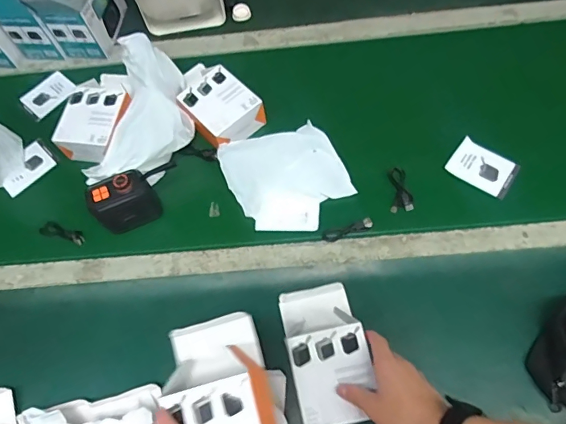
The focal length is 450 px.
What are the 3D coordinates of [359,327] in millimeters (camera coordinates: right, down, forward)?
(96, 147, 566)

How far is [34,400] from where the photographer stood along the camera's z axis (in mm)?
632

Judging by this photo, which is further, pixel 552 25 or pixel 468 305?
pixel 552 25

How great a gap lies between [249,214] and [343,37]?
417mm

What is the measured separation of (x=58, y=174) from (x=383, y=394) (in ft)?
2.129

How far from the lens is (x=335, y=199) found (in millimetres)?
723

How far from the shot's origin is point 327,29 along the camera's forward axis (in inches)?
34.37

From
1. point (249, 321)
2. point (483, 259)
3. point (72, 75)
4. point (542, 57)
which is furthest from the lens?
point (542, 57)

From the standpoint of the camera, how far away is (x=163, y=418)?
1.453 ft

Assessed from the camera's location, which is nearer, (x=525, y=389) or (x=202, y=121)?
(x=525, y=389)

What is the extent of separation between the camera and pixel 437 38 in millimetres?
910

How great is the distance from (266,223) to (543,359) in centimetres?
43.1

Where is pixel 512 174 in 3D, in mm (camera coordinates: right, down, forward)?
(370, -61, 720)

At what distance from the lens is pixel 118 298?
67.8 centimetres

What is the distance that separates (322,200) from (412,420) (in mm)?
357

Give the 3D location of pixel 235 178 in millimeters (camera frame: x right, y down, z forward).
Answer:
(-74, -52, 694)

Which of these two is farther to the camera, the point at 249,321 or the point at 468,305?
the point at 468,305

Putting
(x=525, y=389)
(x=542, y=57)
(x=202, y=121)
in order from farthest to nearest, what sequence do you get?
(x=542, y=57) > (x=202, y=121) > (x=525, y=389)

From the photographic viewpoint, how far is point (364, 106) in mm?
937

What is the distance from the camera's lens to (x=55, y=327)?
2.213 ft

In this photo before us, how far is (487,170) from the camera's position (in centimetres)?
73.1

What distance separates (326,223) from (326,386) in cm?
25.9

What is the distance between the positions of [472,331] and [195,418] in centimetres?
39.5
